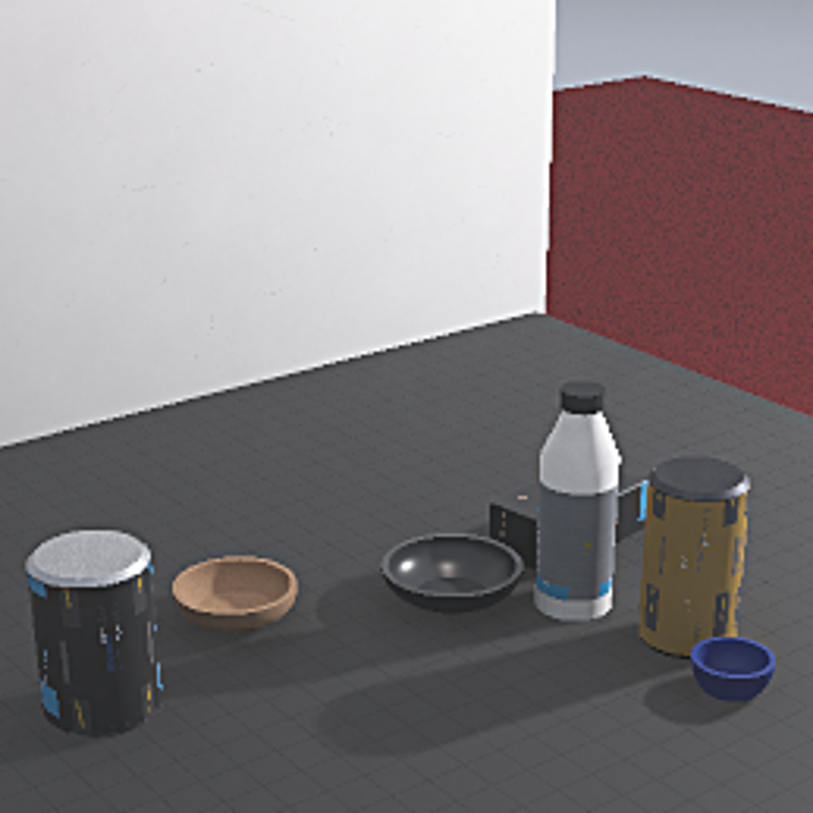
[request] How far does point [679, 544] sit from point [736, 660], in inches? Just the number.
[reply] 3.5
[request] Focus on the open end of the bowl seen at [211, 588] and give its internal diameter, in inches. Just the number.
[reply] 3.1
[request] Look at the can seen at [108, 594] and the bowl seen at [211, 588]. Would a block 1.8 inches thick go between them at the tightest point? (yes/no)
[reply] Yes.
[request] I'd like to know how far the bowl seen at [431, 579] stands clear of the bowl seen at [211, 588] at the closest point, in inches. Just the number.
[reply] 2.4
